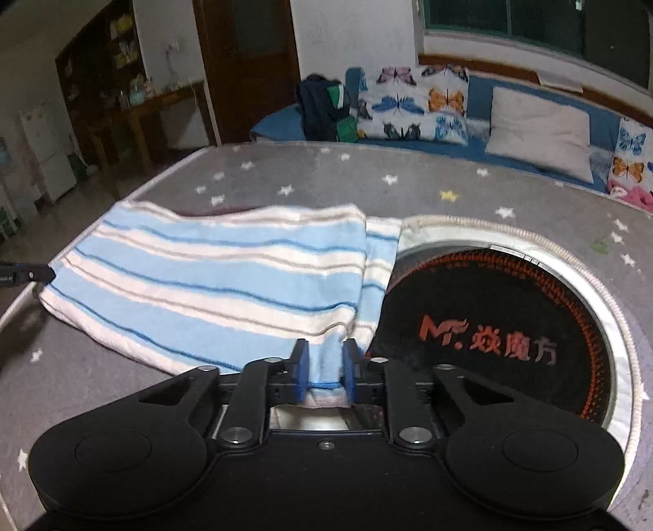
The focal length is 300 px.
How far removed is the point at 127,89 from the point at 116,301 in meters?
2.93

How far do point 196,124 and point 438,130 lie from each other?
215.0cm

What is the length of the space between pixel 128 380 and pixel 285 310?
0.14 meters

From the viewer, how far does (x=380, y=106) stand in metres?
1.44

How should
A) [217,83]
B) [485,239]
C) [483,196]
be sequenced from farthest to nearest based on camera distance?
[217,83] → [483,196] → [485,239]

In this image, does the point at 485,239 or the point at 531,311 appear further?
the point at 485,239

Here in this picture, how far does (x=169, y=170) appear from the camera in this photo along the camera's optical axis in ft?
1.83

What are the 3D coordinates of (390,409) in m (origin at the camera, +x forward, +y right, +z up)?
(0.066, 0.015, -0.033)

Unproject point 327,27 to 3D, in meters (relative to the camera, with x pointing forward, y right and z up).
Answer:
(1.512, -0.001, 1.597)

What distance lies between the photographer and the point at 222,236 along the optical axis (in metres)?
0.31

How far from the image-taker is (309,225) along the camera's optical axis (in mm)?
302

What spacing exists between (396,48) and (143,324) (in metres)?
2.00

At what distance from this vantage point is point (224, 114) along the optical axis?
2.28 m

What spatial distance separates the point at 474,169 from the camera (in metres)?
0.41

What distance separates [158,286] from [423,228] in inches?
10.87

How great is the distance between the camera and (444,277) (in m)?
0.26

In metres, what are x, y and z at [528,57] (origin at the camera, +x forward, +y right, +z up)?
(1.450, 1.481, 1.590)

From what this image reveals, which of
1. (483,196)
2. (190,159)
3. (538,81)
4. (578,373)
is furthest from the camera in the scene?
(538,81)

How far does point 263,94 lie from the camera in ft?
7.29

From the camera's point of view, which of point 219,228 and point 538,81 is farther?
point 538,81

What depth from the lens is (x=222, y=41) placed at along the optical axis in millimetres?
1889

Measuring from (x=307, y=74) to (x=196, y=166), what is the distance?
1717 mm

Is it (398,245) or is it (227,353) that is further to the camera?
(398,245)
